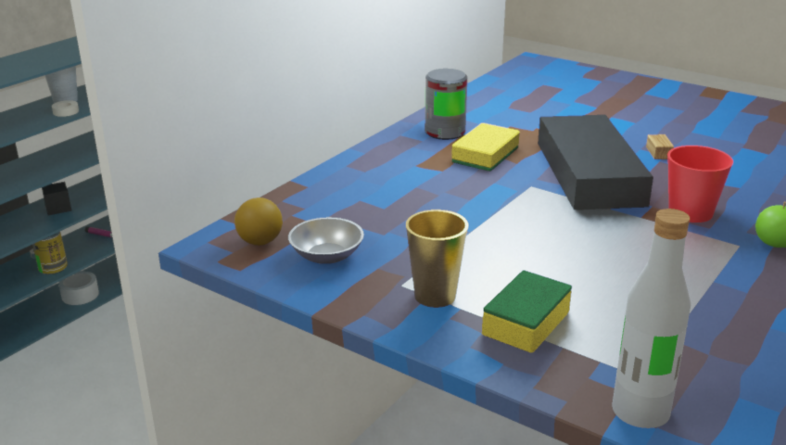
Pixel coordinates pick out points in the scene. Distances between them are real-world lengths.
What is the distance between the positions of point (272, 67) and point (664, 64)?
324.6 cm

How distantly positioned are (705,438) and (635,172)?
52.2 cm

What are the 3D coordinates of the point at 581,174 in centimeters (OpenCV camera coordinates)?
(28.2, -7.1, 132.3)

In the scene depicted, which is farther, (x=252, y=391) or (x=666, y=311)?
(x=252, y=391)

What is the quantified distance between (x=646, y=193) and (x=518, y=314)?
0.41 metres

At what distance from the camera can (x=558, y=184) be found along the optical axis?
141.1 cm

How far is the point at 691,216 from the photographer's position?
4.244ft

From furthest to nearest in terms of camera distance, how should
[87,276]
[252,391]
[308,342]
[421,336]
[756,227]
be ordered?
[87,276], [308,342], [252,391], [756,227], [421,336]

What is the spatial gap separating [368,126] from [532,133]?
0.31m

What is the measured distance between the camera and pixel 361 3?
156.8cm

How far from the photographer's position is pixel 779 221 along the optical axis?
1.20 meters

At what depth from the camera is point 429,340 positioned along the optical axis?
104.6 cm

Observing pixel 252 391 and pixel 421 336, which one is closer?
pixel 421 336

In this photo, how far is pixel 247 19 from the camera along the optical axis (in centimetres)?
134.4

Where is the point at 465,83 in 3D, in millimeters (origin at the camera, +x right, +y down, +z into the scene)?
(127, -241, 1540)

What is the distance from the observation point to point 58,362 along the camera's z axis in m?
2.24

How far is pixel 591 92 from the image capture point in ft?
5.85
